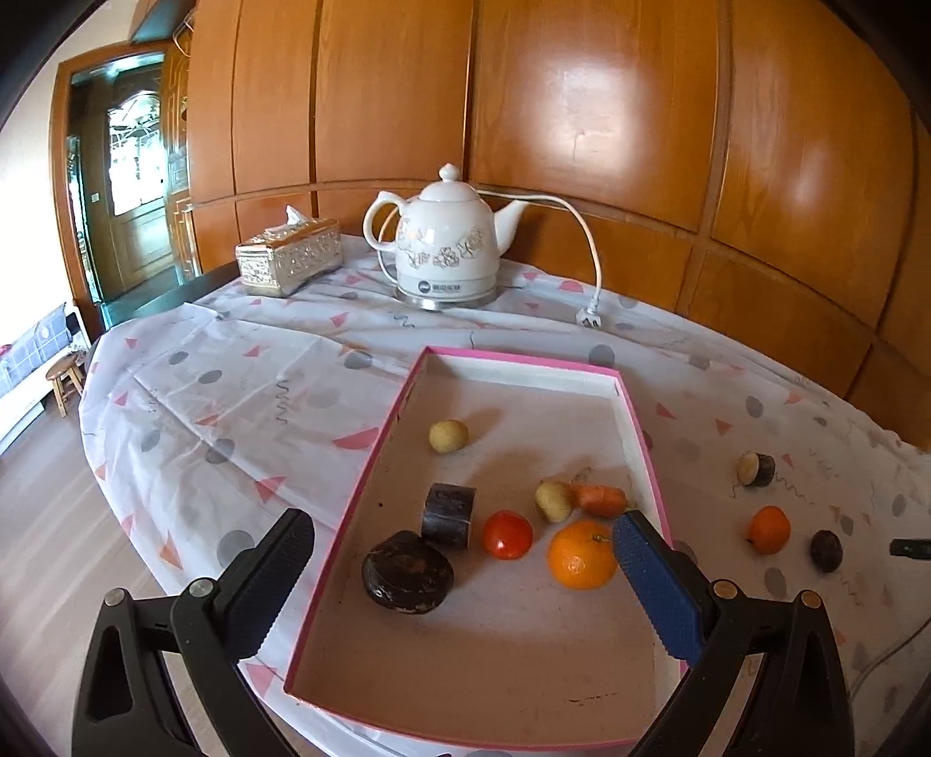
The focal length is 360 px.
If two balls were rolled at equal speed straight from the camera, one to the kettle and one to the dark cylinder located at x=448, y=516, which object would be hit first, the dark cylinder located at x=448, y=516 or the kettle? Answer: the dark cylinder
With only a small cloth at hand, which would be easier to cover completely, the tissue box located at x=290, y=257 or the dark cylinder located at x=448, y=516? Answer: the dark cylinder
